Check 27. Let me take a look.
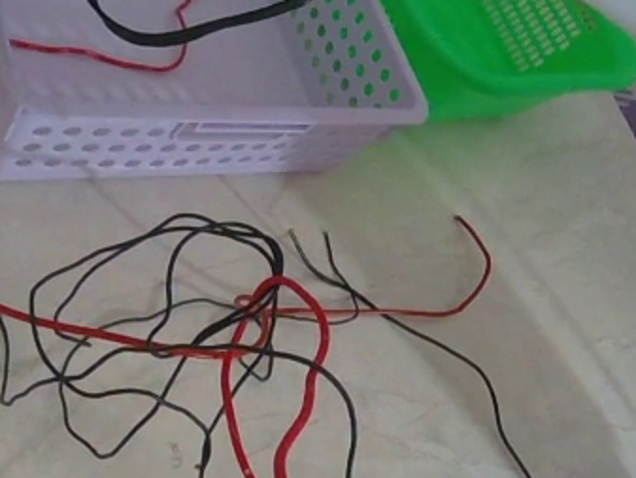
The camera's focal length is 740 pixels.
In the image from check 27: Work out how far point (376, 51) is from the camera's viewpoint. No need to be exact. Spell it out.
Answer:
four hundred seventy-eight millimetres
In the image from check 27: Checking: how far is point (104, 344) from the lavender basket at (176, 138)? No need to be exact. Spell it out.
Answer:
one hundred seven millimetres
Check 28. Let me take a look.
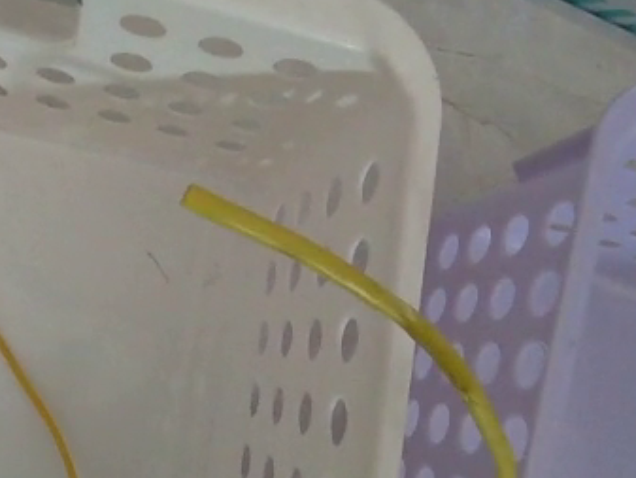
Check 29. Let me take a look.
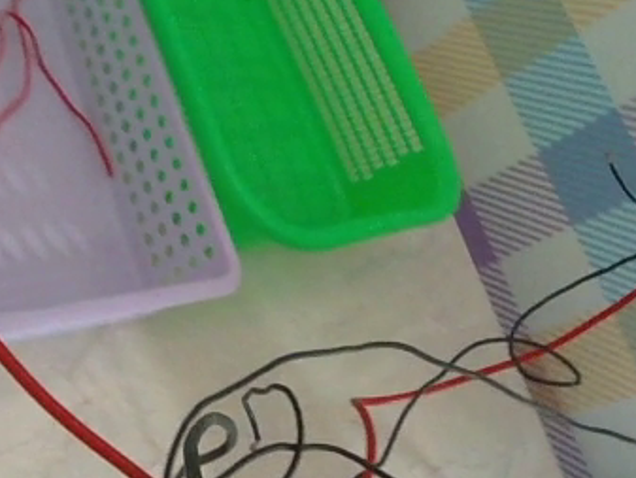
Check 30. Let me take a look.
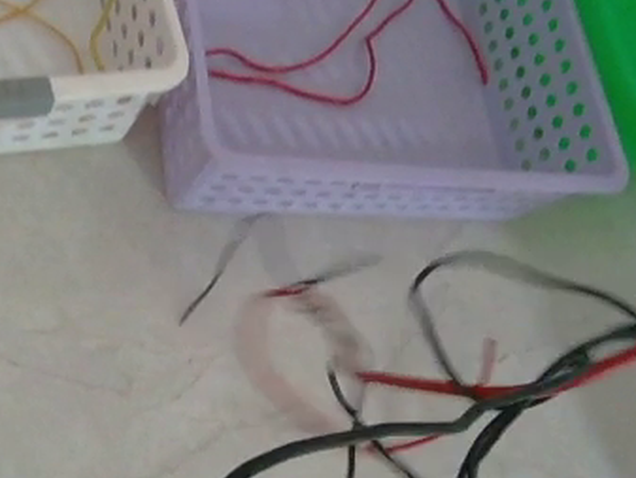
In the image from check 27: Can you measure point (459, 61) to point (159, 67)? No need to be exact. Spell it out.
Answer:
one hundred eighty-three millimetres
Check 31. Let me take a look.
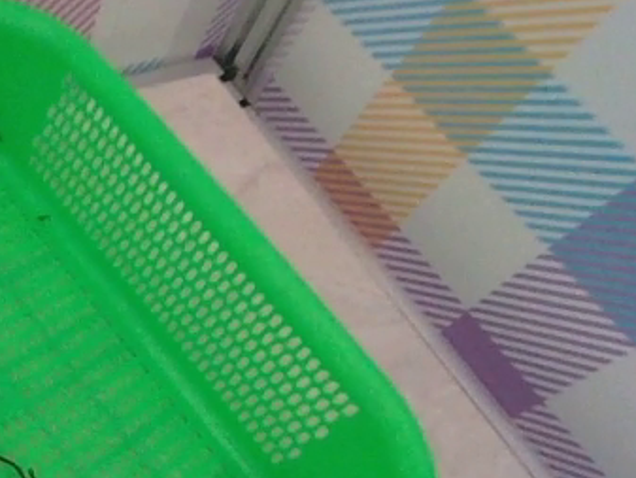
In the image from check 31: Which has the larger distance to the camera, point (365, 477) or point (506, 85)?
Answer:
point (506, 85)
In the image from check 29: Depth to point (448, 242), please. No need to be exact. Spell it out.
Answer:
seven hundred seventy-one millimetres
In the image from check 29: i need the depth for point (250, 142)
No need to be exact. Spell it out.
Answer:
six hundred three millimetres
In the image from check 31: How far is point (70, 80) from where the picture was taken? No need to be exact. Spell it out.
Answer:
four hundred seven millimetres
